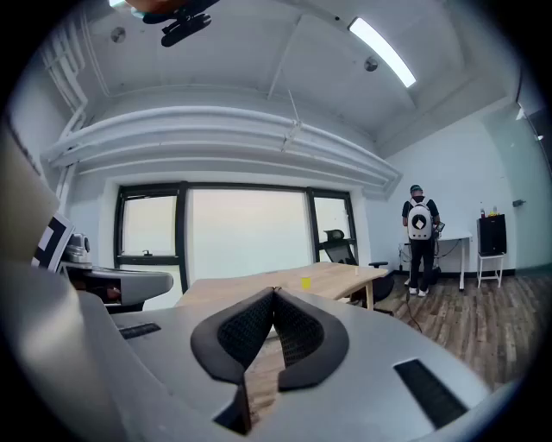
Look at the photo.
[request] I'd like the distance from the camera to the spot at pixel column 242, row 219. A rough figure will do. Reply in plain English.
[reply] Seen from the camera, the spot at pixel column 242, row 219 lies at a depth of 155 cm.
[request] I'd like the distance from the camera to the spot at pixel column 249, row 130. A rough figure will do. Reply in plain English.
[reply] Seen from the camera, the spot at pixel column 249, row 130 lies at a depth of 101 cm.
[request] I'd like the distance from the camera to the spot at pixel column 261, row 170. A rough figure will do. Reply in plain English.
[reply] Seen from the camera, the spot at pixel column 261, row 170 lies at a depth of 137 cm.
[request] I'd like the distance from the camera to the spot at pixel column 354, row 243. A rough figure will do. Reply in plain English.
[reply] Seen from the camera, the spot at pixel column 354, row 243 lies at a depth of 204 cm.
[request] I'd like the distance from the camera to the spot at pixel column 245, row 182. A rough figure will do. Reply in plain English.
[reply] Seen from the camera, the spot at pixel column 245, row 182 lies at a depth of 156 cm.
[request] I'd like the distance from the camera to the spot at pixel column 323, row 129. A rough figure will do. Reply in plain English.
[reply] Seen from the camera, the spot at pixel column 323, row 129 lies at a depth of 177 cm.
